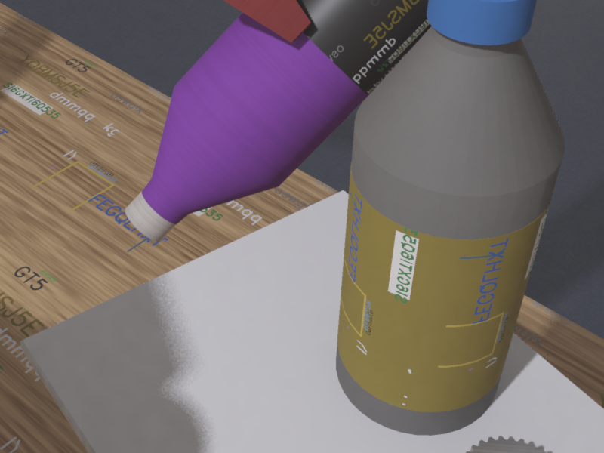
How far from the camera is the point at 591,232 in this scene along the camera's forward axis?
1886 mm

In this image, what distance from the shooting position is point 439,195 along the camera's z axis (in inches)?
10.06

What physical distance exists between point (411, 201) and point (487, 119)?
0.033m

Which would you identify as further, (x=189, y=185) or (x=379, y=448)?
(x=189, y=185)

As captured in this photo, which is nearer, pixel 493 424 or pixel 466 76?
pixel 466 76

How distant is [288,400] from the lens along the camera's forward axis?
345 mm

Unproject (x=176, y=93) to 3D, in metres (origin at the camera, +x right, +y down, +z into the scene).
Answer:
(-0.073, -0.077, 0.508)

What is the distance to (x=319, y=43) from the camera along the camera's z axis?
47.6 centimetres

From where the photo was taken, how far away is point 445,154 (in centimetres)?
25.2

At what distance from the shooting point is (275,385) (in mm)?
350

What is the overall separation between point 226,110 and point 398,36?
10.4 centimetres

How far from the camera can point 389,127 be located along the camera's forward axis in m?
0.262

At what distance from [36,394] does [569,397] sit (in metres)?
0.464

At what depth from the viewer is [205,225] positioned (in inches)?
32.84

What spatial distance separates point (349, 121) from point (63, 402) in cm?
187.5

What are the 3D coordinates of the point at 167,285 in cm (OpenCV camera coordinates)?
(-6.0, 2.6, 39.0)

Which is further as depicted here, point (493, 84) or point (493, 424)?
point (493, 424)
